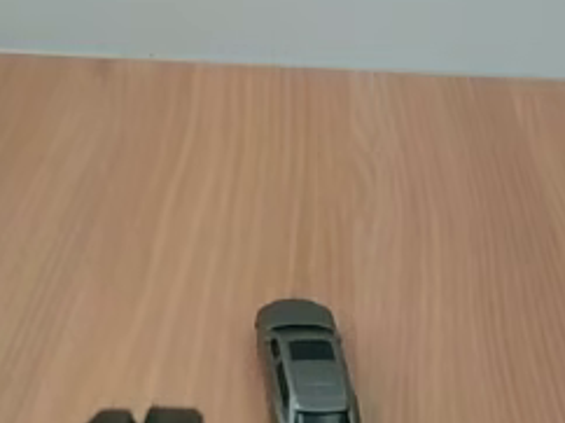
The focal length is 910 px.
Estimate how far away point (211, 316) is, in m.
0.33
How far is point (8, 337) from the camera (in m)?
0.32
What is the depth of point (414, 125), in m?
0.44
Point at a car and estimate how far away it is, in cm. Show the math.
Position in the image: (314, 400)
Edges: (267, 391), (350, 377)
Apparent span = √((350 − 267)² + (391 − 377)²) = 84 px
Real span ≈ 2.5 cm
Distance = focal length × real span / apparent span = 910 × 2.5 / 84 = 27.1 cm
